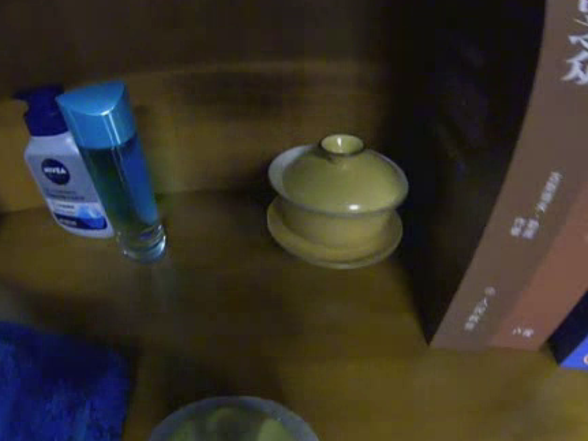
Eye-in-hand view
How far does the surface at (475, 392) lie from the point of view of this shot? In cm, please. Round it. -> ~22 cm
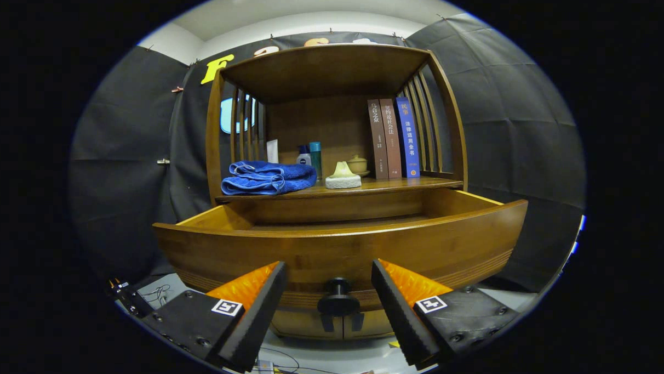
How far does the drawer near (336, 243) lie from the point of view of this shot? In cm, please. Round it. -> ~15 cm
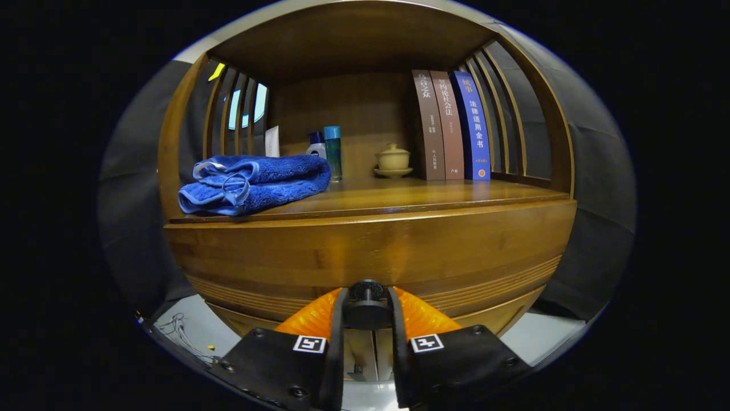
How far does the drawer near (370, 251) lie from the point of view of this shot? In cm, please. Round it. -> ~12 cm
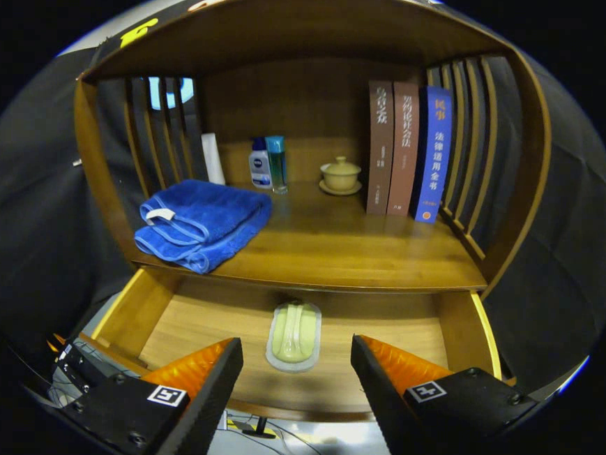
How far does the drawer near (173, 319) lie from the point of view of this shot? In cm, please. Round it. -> ~32 cm
